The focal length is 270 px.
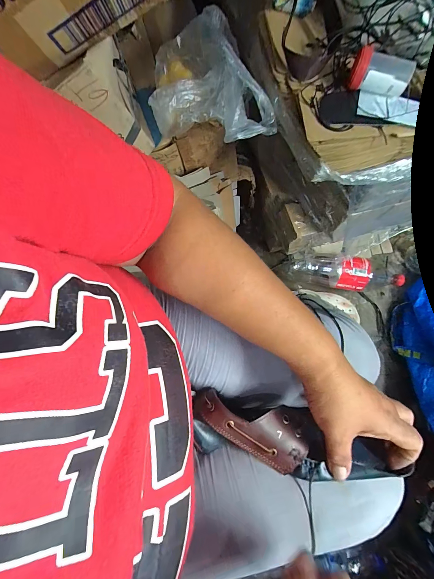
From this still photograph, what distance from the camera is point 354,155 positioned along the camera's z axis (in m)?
0.38

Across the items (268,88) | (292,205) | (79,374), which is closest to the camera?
(79,374)

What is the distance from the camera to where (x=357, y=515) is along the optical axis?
0.26 metres

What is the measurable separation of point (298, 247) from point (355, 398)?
475 millimetres

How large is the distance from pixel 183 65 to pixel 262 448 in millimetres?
553

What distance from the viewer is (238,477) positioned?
0.28 m

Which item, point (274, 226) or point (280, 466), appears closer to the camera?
point (280, 466)

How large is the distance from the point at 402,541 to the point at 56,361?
0.83 meters

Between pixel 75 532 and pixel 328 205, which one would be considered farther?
pixel 328 205

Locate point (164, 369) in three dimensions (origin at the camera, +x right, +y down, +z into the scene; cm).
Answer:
(-4.1, 6.2, 21.0)

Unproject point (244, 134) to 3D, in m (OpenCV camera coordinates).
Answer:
(0.040, -0.226, 0.395)

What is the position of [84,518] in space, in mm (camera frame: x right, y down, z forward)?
(-61, 106, 125)

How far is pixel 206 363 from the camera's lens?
29.4 centimetres

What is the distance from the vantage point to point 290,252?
668 millimetres

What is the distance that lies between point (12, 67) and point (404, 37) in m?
0.44

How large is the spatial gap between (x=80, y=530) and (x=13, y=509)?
0.03m

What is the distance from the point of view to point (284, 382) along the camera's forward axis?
301 millimetres

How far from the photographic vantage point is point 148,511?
0.17m

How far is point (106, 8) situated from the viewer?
1.048 feet

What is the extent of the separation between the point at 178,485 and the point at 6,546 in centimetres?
11.0

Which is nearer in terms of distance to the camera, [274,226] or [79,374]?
[79,374]

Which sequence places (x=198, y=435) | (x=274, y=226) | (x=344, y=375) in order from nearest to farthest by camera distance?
(x=344, y=375)
(x=198, y=435)
(x=274, y=226)

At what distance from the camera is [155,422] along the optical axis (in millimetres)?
189
